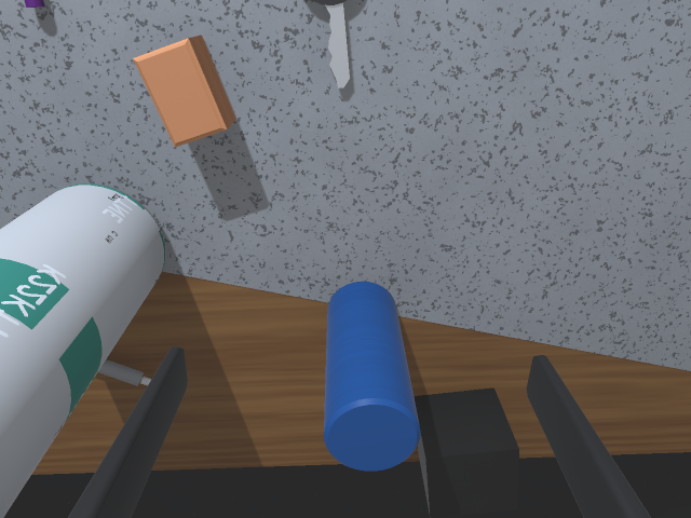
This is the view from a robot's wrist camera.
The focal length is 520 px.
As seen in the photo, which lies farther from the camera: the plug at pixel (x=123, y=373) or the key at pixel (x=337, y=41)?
The plug.

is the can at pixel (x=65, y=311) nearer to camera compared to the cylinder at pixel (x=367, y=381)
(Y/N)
Y.

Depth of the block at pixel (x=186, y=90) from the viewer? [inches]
6.9 in.

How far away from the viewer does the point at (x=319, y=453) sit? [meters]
0.277 m.

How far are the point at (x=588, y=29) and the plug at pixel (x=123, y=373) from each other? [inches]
9.5 in.

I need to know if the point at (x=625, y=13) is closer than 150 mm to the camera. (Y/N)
N.

